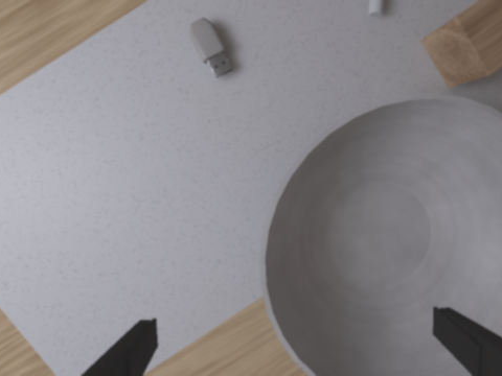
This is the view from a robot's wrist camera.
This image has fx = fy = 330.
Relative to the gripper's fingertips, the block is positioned 4.6 in right, 4.9 in up and 3.4 in forward.
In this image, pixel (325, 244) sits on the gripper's right.
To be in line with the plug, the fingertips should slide 1.7 in left.
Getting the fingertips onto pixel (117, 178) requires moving 4.2 in left, 1.7 in up and 4.5 in forward.
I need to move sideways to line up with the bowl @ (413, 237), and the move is 3.9 in right.
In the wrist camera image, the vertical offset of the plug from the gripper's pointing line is 5.0 in up.
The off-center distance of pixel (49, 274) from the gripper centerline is 6.1 in left.
